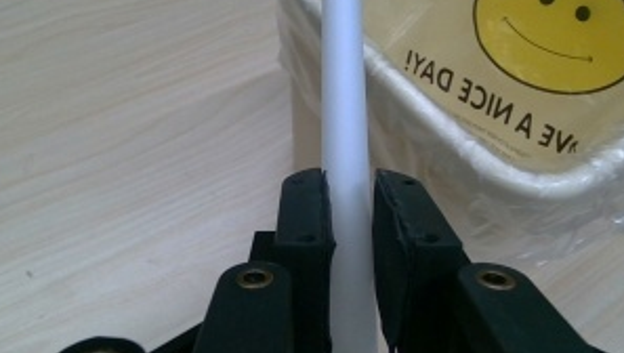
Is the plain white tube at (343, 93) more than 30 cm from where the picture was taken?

No

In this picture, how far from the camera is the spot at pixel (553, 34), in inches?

10.0 in

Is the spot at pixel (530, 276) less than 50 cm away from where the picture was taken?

Yes

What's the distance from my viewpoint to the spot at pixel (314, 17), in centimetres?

18.2 cm

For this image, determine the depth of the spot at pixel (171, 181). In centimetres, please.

30.4 cm

